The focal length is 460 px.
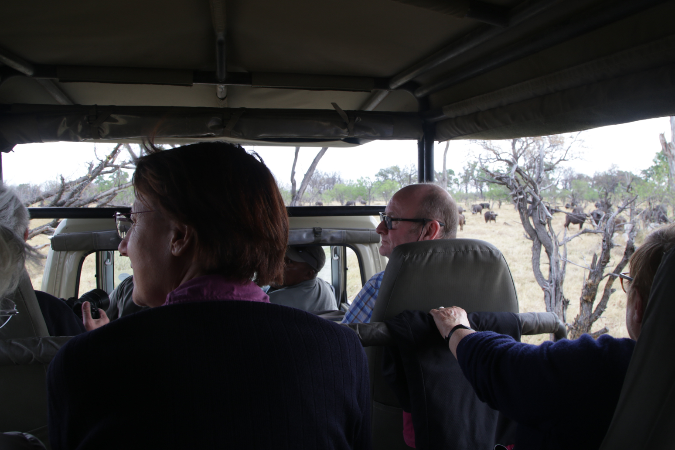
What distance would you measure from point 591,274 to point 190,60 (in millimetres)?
6454

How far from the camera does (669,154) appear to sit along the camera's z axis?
859 cm

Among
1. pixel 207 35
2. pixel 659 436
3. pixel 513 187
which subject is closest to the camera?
pixel 659 436

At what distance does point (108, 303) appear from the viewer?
2868mm

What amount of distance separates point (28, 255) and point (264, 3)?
5.27ft

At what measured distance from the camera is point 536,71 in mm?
2109

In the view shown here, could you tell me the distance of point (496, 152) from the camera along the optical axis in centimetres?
807

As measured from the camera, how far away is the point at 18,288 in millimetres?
1576

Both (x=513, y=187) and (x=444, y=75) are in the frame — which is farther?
(x=513, y=187)

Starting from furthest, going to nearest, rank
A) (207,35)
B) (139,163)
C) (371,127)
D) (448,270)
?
(371,127) > (207,35) > (448,270) > (139,163)

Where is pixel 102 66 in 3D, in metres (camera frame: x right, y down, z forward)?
(-1.44, -0.98, 2.87)

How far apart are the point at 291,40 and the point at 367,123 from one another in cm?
72

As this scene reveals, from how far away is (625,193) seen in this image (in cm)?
879

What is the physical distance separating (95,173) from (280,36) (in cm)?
593

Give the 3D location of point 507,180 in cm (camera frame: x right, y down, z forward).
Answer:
(301, -79, 810)

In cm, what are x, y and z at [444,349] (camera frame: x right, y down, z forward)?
(41, 48, 177)

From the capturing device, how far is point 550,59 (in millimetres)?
2016

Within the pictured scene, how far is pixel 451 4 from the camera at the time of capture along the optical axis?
1922mm

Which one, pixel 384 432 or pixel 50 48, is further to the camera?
pixel 50 48

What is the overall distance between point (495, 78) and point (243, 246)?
181cm

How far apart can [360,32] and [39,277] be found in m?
7.65

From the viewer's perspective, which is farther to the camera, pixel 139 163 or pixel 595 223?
pixel 595 223

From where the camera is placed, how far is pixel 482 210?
1510 centimetres
